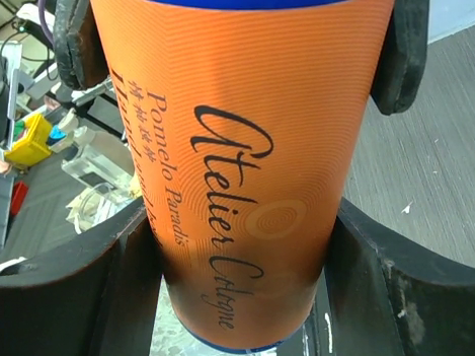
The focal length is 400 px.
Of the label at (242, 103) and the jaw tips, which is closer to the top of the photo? the label at (242, 103)
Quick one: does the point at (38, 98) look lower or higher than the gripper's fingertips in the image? higher
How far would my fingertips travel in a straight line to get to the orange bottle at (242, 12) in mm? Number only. 100
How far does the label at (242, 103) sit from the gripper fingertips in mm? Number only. 86
